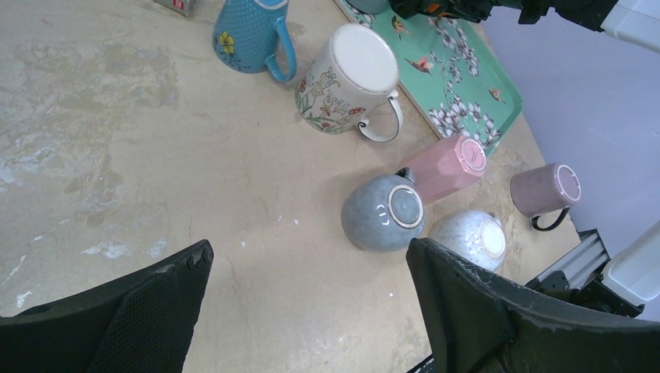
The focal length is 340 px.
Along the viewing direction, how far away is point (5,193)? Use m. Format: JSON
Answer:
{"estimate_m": 0.295}
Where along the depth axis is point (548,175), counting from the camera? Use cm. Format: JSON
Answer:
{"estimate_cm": 59.3}
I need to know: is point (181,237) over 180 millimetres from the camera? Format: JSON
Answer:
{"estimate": true}
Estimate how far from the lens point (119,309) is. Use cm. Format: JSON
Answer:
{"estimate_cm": 8.4}
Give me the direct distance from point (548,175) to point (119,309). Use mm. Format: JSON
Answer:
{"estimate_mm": 672}
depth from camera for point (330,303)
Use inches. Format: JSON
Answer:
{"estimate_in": 16.1}
